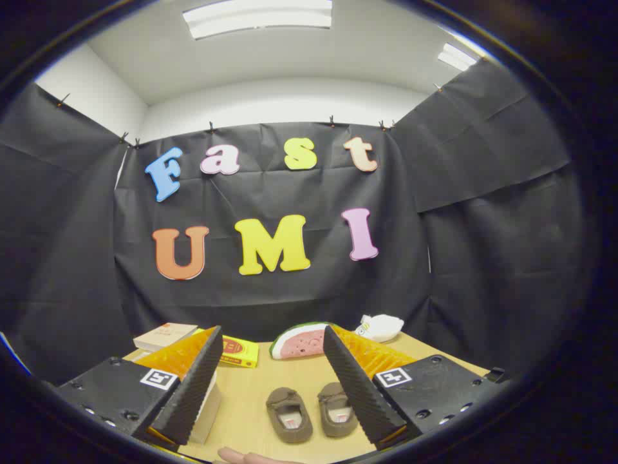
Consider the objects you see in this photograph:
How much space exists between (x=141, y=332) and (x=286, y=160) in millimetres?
1461

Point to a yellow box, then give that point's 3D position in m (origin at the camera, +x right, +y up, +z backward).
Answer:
[237,351], at (-0.234, -0.487, -0.585)

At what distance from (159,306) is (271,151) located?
4.020ft

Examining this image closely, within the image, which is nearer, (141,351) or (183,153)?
(141,351)

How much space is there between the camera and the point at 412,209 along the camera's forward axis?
114.1 cm

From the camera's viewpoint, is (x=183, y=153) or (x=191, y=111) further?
(x=191, y=111)

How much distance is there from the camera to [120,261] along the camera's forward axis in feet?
2.579

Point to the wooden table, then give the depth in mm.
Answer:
(247,386), 419 mm

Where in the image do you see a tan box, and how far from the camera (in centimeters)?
(163,335), 54.6 centimeters

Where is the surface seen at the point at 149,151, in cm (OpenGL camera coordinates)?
(-112.7, 70.0, -106.3)

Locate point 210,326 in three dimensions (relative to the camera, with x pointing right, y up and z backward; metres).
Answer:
(-0.468, -0.540, -0.842)

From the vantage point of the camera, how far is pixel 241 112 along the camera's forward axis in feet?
4.363

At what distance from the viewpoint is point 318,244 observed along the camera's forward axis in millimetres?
1053

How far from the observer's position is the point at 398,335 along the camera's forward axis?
69.8 centimetres

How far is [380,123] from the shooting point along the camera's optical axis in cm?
141.5

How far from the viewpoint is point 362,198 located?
116.5 cm

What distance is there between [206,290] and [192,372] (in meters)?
0.974

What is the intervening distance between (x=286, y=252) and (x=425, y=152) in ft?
3.578

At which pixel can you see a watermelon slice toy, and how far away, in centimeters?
(299, 340), 62.7 centimeters

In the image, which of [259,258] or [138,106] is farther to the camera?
[138,106]

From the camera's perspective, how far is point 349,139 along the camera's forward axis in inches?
51.98

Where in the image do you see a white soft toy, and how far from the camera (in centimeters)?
(381,327), 65.0 centimeters
